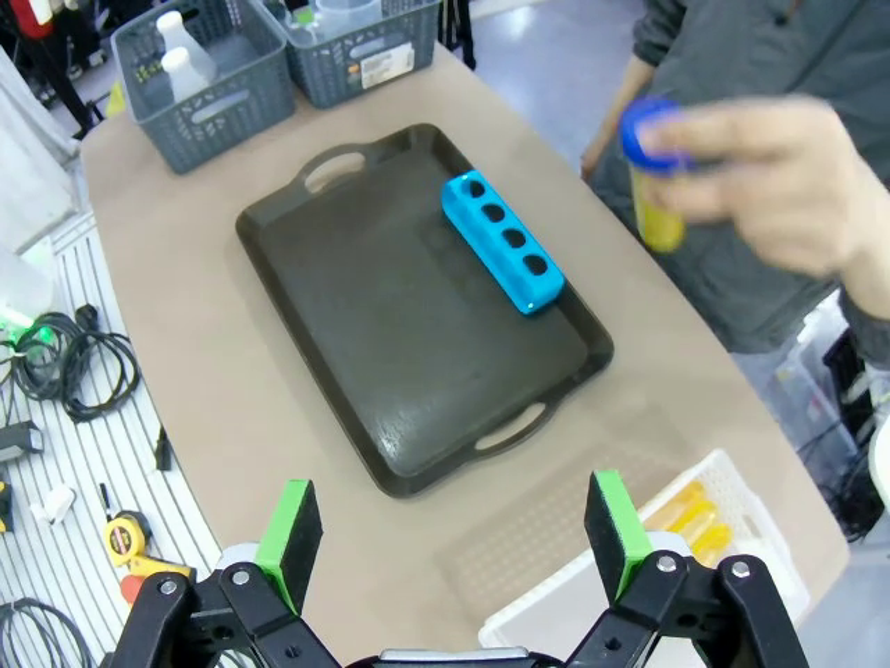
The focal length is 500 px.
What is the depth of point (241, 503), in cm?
48.0
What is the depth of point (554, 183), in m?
0.62
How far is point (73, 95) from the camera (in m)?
1.49
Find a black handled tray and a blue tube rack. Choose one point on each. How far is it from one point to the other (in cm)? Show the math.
Black handled tray: at (377, 350), depth ≈ 53.6 cm
Blue tube rack: at (504, 241), depth ≈ 53.9 cm
Gap across the image ≈ 18.0 cm
Depth gap = 53.9 − 53.6 = 0.3 cm
Straight-line distance = √(gap across the image² + depth gap²) = √(18.0² + 0.3²) = 18.0 cm
